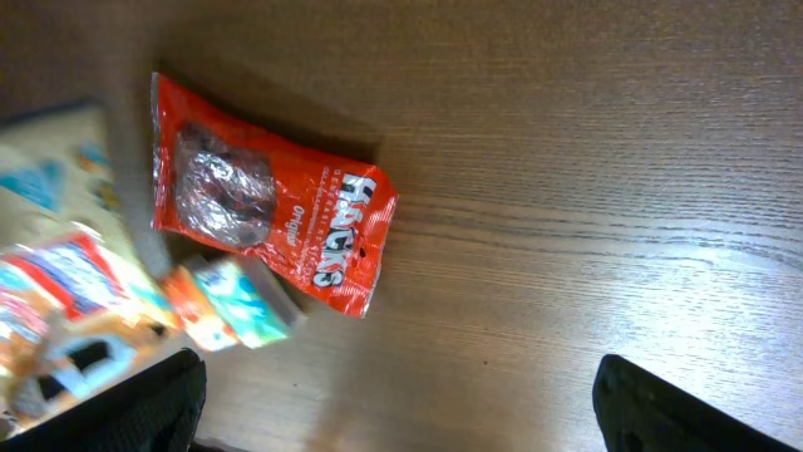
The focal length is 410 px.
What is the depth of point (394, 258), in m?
0.28
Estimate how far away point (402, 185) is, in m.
0.25
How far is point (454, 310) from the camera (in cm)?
28.3
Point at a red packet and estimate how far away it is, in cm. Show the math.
Location: (269, 200)
Opposite edges: (155, 152), (382, 249)
Size in pixels = √((382 − 155)² + (249 − 152)²) = 247 px
True size ≈ 15.8 cm
Distance = focal length × true size / size in pixels = 410 × 15.8 / 247 = 26.2 cm
